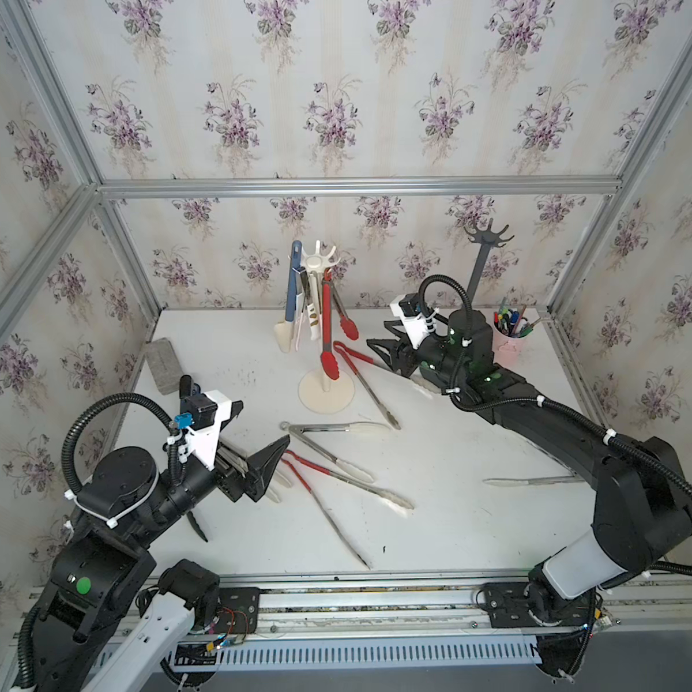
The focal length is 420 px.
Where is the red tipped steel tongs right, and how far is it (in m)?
(330, 295), 0.764 m
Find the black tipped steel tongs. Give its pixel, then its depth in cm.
(192, 518), 82.6 cm
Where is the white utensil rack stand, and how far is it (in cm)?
(334, 395), 104.3 cm
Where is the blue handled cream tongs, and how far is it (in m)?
(283, 331), 0.867 m
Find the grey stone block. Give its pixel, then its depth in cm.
(166, 371), 105.1 cm
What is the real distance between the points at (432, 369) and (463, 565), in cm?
39.1
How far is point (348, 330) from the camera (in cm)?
91.8
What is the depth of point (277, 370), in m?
1.092
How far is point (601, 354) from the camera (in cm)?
109.7
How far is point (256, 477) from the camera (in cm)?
51.0
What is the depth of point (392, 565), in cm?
79.6
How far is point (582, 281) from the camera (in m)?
1.169
